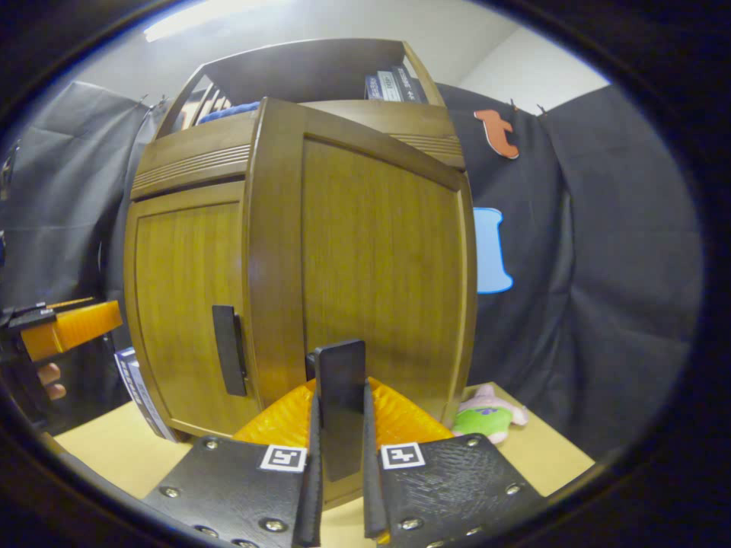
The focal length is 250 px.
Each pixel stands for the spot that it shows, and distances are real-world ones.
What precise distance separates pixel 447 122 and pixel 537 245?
0.68m

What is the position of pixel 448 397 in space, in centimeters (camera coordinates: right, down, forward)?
(13.0, 20.8, 30.9)

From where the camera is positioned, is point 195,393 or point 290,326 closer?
point 290,326

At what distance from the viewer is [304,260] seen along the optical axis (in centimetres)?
16.3

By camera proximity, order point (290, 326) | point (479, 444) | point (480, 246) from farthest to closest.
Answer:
point (480, 246) > point (290, 326) > point (479, 444)

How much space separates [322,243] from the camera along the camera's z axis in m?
0.17

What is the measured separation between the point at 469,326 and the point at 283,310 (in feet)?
0.86

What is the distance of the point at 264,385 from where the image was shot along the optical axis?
0.14m

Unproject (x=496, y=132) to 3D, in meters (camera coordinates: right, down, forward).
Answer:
(0.548, -0.645, 0.729)

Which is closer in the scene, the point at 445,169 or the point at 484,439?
the point at 484,439

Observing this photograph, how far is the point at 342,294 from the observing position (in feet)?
0.59

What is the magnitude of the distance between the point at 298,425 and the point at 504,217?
866 millimetres

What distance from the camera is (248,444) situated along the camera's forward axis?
0.07m

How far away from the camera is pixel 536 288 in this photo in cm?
73.4

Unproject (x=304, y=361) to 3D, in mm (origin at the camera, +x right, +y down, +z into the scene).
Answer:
(-43, 72, 160)

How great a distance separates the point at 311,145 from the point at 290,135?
1.9 centimetres

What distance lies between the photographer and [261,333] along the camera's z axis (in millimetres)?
143

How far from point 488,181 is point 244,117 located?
0.77 metres

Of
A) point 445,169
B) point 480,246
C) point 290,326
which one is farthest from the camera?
point 480,246

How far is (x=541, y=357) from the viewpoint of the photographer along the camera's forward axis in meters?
0.76

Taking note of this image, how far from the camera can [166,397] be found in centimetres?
29.2

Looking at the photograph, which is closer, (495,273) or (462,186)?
(462,186)

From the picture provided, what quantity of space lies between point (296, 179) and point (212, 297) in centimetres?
23.9
